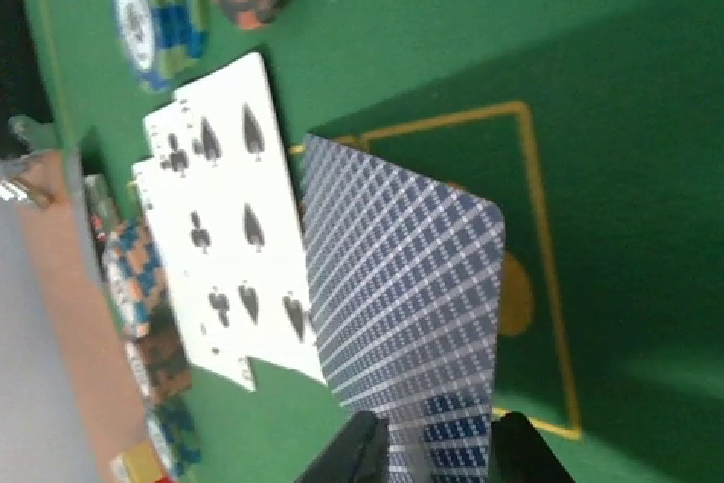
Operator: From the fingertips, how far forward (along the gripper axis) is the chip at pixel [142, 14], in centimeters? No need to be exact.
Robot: 10 centimeters.
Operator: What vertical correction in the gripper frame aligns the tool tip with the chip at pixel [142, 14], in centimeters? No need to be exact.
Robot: 6 centimeters up.
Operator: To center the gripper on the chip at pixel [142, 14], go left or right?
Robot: Left.
